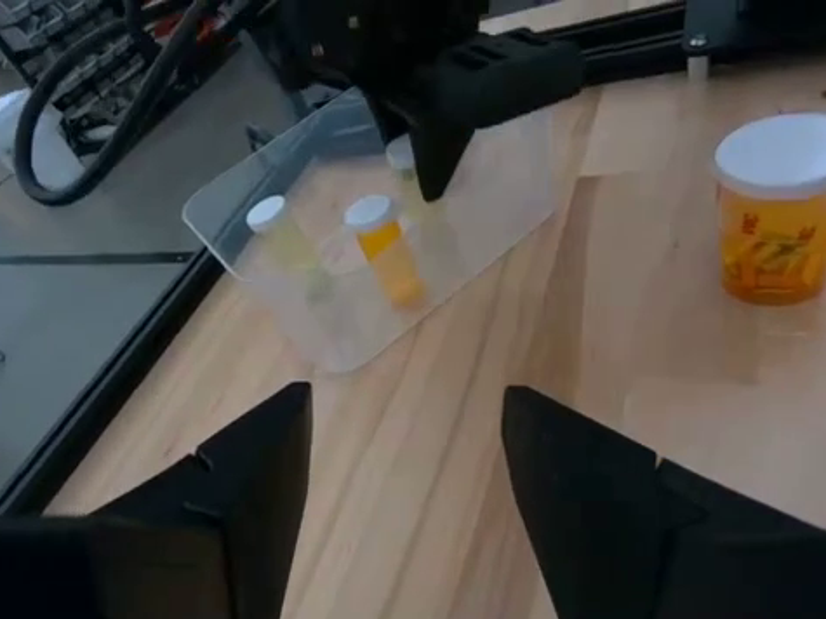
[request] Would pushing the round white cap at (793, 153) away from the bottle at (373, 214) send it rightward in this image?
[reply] Yes.
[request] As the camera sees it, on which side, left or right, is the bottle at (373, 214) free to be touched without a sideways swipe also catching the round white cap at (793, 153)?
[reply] Left.
